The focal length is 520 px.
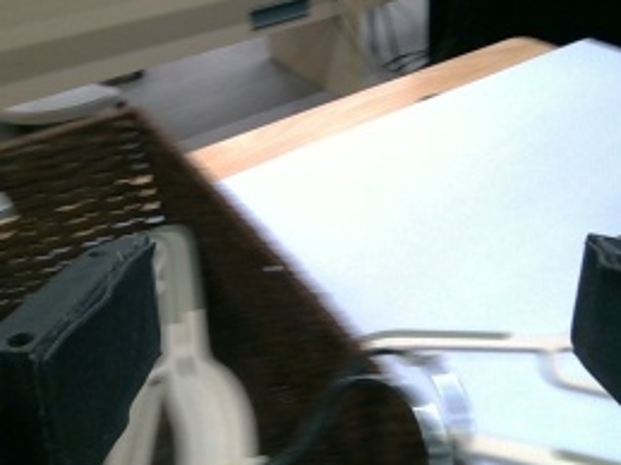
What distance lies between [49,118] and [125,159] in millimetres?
1660

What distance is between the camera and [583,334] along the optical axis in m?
0.09

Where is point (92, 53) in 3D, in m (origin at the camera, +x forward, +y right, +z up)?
(1.362, -0.573, 0.469)

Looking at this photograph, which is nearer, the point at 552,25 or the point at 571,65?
the point at 571,65

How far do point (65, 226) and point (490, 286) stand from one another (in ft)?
0.96

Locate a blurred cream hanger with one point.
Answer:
(188,401)

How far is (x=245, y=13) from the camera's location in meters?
1.54

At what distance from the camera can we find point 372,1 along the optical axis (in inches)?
69.14

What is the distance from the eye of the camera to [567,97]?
1.861 ft

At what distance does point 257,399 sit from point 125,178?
17.6cm

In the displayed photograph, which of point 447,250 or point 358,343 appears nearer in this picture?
point 358,343

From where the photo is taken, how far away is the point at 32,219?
33.5 centimetres

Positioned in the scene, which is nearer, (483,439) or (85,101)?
(483,439)

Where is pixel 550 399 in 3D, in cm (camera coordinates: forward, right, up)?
(29.3, 13.6, -9.4)

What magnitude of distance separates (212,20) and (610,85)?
118.7 centimetres

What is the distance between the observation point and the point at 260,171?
0.49m

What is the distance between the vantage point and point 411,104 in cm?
61.2

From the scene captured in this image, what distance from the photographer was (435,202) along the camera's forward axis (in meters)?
0.44
